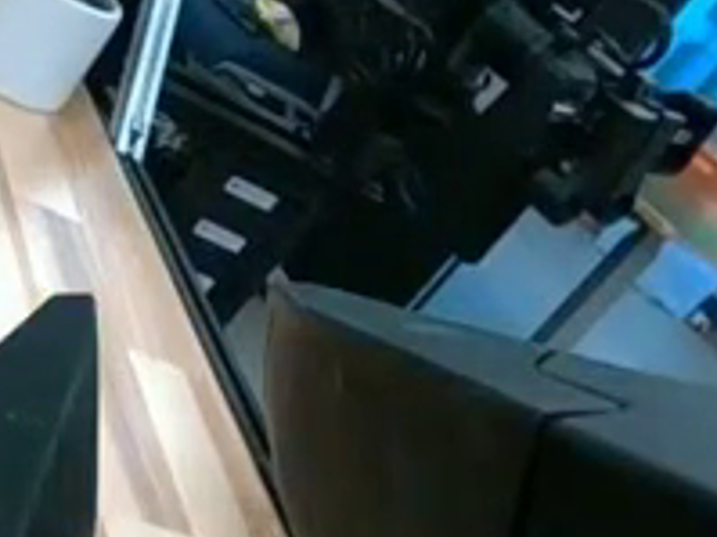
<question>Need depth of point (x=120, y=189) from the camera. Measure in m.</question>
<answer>around 0.686 meters</answer>
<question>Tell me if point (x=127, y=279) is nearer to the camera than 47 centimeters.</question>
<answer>no</answer>
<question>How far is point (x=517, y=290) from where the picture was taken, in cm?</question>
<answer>around 392.6 centimeters</answer>
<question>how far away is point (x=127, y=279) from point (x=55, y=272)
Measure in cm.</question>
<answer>around 5.6 centimeters</answer>
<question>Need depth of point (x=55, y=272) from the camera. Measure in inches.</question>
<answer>around 21.7 inches</answer>
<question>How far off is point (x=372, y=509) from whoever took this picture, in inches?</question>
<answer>around 3.0 inches</answer>
